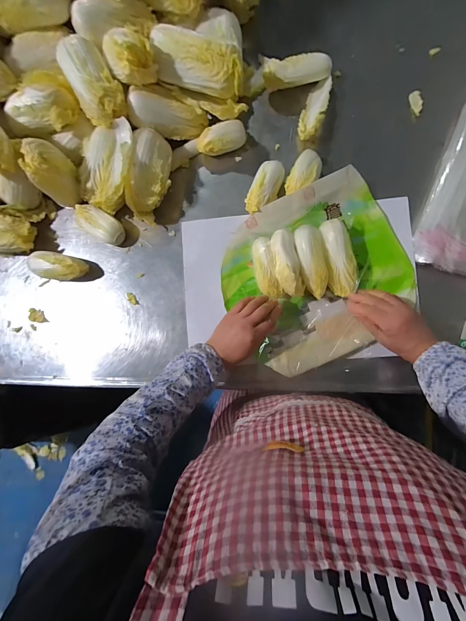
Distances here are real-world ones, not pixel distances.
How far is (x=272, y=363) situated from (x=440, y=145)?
511 millimetres

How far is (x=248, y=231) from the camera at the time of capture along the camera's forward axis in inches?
20.85

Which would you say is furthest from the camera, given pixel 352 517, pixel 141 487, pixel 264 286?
pixel 264 286

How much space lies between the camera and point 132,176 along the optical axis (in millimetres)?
532

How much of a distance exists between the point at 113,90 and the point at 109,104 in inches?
0.88

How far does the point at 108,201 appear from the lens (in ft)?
1.680

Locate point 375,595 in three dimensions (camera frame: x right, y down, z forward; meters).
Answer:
(0.080, 0.160, 0.134)

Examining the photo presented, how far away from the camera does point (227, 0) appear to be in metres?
0.580

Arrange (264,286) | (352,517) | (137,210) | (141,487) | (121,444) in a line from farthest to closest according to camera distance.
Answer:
(137,210) > (264,286) > (121,444) > (141,487) > (352,517)

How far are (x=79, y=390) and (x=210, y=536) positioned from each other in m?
1.564

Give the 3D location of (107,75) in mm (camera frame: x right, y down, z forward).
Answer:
(-205, -387, 510)

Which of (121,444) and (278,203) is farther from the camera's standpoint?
(278,203)

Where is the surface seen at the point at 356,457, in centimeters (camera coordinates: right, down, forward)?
(10.3, 12.3, 21.1)

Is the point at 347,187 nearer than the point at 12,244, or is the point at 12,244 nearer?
the point at 347,187

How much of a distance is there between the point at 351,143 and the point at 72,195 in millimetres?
547

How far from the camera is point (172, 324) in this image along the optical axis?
1.825ft

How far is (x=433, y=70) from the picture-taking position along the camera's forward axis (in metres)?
0.532

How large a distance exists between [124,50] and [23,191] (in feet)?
1.025

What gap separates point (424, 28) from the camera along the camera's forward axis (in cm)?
54.3

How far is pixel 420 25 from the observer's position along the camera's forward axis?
54.5cm

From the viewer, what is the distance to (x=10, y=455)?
1.367m

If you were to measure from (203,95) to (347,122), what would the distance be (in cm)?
27.3

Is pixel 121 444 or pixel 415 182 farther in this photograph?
pixel 415 182
